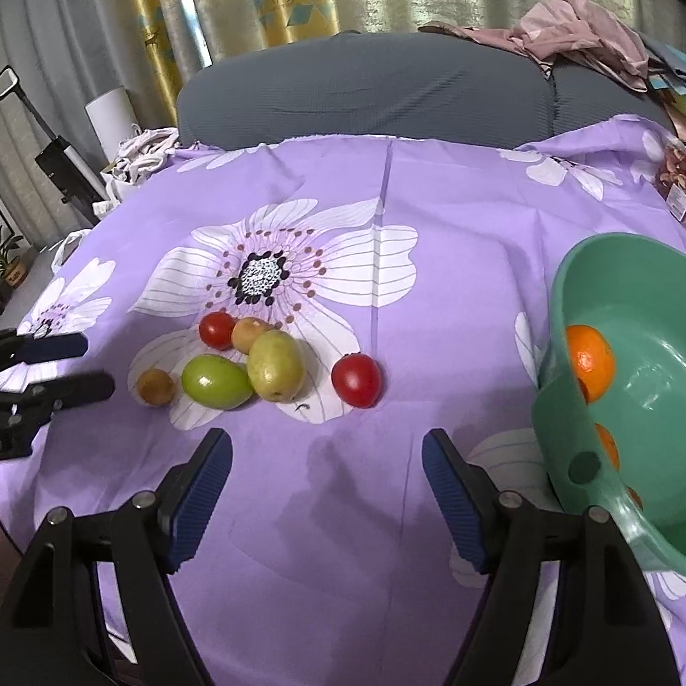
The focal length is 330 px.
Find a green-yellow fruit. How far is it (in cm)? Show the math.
Pixel: (274, 363)
Endpoints: (267, 331), (283, 401)
Span in pixels = √((283 − 267)² + (401 − 331)²) = 72 px
True span ≈ 4.2 cm
Distance = focal length × true span ÷ span in pixels = 330 × 4.2 ÷ 72 = 19.2 cm
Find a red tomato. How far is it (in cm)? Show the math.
Pixel: (357, 382)
Endpoints: (356, 353), (356, 407)
Span in pixels = 407 − 353 = 54 px
True span ≈ 2.9 cm
Distance = focal length × true span ÷ span in pixels = 330 × 2.9 ÷ 54 = 17.7 cm
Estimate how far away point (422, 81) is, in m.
0.393
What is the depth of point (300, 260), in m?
0.243
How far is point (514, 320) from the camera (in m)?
0.166
